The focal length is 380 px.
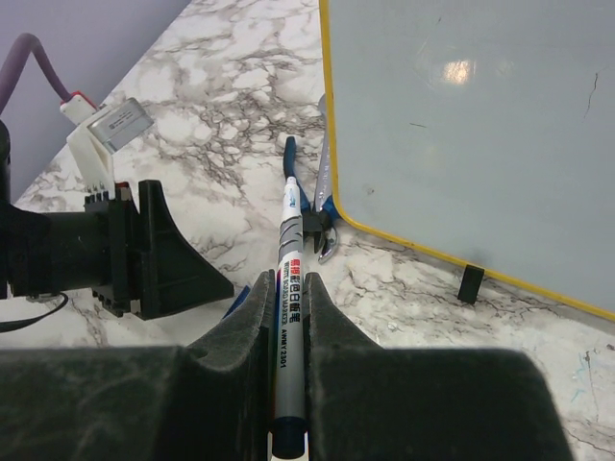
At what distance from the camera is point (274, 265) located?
36.4 centimetres

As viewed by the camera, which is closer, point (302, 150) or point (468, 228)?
point (468, 228)

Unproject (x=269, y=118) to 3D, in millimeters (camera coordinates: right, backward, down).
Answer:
(-51, -469, -143)

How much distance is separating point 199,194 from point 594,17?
0.381 metres

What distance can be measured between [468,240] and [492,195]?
0.044 metres

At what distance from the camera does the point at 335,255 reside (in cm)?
34.9

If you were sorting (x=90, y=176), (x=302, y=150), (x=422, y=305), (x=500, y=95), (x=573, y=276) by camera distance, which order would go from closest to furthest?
(x=500, y=95)
(x=573, y=276)
(x=90, y=176)
(x=422, y=305)
(x=302, y=150)

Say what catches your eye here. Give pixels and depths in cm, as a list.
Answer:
- white-and-grey whiteboard marker [289,254]: 14.6 cm

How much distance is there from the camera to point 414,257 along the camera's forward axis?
1.068 feet

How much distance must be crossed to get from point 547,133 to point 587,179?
3.4cm

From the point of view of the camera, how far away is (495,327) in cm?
28.0

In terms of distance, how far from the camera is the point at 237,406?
0.200 feet

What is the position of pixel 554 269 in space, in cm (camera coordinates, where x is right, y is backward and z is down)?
(16.2, -24.7, 2.4)

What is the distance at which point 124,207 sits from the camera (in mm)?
262

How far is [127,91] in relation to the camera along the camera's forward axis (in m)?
0.609

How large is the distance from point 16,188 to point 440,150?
64.1cm

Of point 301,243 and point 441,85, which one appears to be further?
point 441,85

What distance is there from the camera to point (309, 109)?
17.91 inches
